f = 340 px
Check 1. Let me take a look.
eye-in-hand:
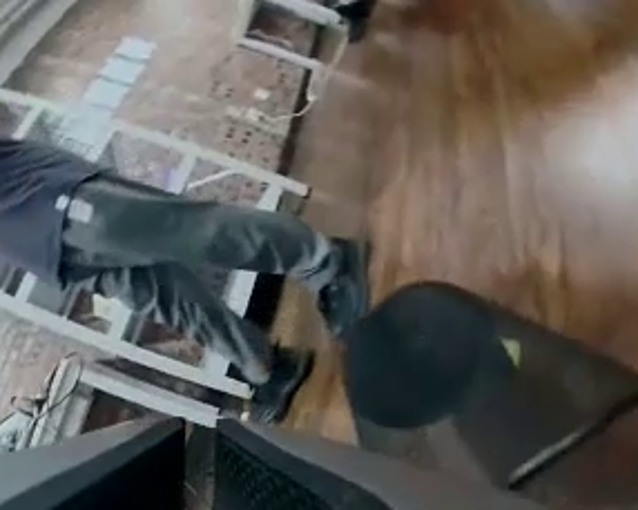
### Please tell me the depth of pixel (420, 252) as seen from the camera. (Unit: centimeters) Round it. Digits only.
62

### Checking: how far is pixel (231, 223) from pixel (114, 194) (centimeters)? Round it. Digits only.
25

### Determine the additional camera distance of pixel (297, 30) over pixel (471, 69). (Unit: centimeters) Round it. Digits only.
198

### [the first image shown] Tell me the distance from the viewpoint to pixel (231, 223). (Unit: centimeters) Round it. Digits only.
69

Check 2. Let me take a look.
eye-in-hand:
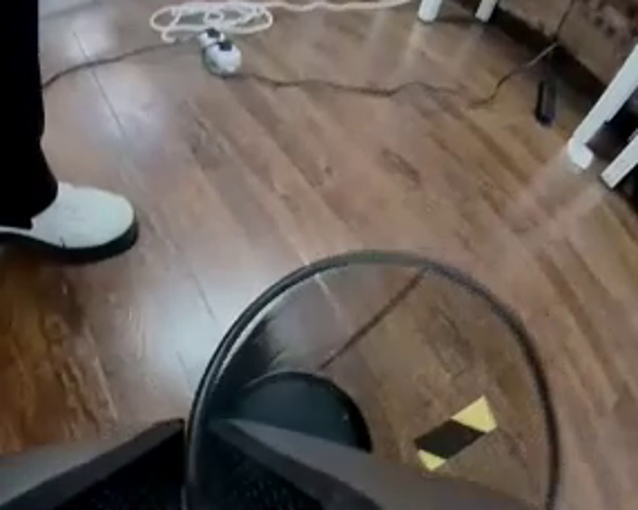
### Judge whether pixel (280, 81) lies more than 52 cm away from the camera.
Yes.

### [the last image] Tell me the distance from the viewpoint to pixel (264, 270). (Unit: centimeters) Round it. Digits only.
53

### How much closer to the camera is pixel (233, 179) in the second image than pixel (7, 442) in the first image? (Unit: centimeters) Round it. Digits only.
18

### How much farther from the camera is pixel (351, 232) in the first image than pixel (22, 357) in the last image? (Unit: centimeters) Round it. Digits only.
59

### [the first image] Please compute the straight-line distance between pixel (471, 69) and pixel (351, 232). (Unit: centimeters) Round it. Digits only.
48

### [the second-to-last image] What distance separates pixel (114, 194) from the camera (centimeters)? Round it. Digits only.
59

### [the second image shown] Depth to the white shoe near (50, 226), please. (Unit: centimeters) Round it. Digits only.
40

